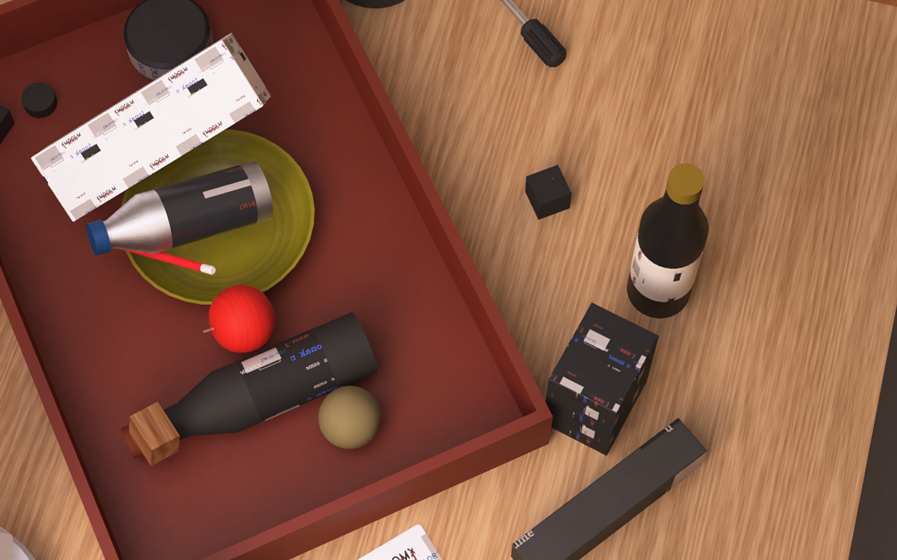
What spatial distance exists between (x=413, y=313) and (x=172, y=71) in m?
0.315

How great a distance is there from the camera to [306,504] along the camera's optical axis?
5.554 ft

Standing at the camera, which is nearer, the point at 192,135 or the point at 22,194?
the point at 192,135

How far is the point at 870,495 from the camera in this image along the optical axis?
1.633 meters

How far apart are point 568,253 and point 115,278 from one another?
16.86 inches

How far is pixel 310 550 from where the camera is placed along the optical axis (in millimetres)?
1679

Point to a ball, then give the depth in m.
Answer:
(350, 417), 1.668 m

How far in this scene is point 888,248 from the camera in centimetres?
179.5

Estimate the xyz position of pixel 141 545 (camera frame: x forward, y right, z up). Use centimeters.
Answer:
(167.8, -27.2, -23.6)

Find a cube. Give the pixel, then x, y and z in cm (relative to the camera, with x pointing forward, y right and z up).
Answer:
[548,192], at (178.3, 9.4, 8.3)

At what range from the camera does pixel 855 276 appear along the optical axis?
70.23 inches

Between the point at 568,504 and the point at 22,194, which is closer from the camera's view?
the point at 568,504

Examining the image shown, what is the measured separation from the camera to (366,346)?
5.554 ft

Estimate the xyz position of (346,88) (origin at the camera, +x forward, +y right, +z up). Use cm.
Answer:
(186.2, -10.0, 18.9)

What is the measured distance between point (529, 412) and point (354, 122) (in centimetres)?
35.6

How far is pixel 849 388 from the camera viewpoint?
1739 mm

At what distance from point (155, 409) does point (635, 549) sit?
44.1 centimetres

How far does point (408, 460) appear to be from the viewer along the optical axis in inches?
67.29
